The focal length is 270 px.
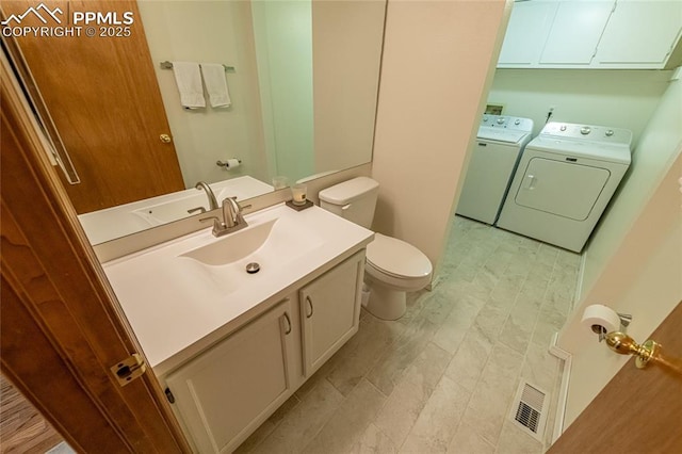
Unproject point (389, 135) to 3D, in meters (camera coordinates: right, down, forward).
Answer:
(0.35, -0.65, 1.89)

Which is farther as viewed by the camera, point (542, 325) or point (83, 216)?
point (542, 325)

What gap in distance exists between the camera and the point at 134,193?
3.46 ft

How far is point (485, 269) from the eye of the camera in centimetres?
242

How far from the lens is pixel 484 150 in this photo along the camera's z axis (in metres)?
2.80

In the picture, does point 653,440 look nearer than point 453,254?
Yes

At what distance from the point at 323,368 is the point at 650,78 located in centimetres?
366

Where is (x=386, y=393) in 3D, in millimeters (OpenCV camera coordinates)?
(247, 908, 1444)

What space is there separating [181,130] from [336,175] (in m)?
0.96

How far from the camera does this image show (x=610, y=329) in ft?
2.79

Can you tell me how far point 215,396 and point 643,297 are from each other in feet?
5.22

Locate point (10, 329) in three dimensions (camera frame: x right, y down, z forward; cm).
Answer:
(-43, 13, 34)

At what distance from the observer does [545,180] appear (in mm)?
2564

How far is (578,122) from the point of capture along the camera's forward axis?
278 centimetres

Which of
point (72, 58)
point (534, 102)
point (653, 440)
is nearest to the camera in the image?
point (653, 440)

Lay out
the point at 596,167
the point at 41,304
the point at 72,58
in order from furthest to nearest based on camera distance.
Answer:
the point at 596,167
the point at 72,58
the point at 41,304

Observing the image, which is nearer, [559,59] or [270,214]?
[270,214]

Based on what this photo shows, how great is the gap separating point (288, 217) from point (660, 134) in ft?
8.22

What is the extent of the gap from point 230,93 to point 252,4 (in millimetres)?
398

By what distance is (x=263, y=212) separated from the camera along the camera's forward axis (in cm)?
143

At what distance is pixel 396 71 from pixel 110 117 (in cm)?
151

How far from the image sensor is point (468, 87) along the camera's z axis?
147 cm

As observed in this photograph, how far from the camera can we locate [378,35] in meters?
1.65
